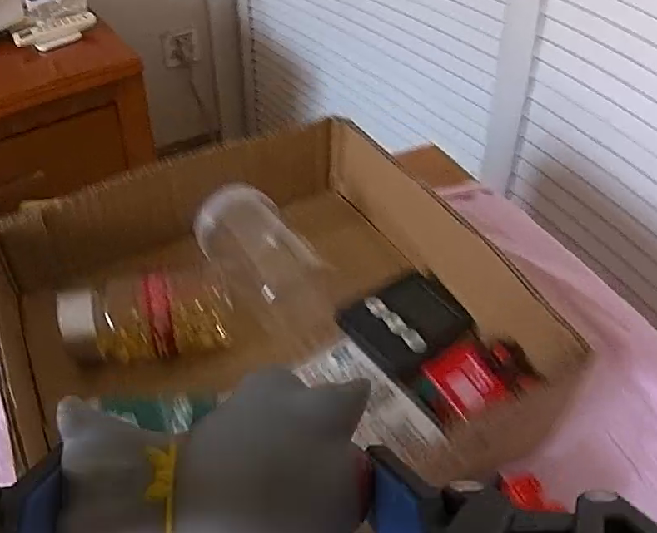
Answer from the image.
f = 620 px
- Which lies at the greater depth: the surface at (363, 41) or the surface at (382, 396)? Answer in a sentence.
- Between the surface at (363, 41) and the surface at (382, 396), the more distant from the lens is the surface at (363, 41).
- What is the true 3D distance from the surface at (573, 490) to the surface at (87, 220)? Answer in a sentence.
- The Euclidean distance from the surface at (573, 490) to the surface at (87, 220) measures 12.8 inches.
- Based on this photo, what's the distance between the surface at (363, 41) and the surface at (382, 396)? Answer in a sentence.
- The Euclidean distance from the surface at (363, 41) to the surface at (382, 396) measures 29.9 inches.
